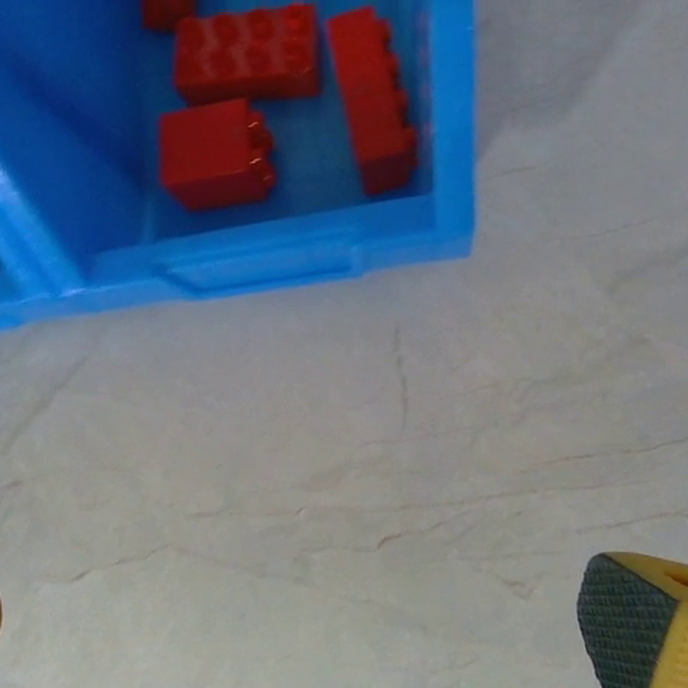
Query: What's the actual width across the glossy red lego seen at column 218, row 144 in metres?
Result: 0.050 m
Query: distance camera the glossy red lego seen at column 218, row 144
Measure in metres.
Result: 0.239 m
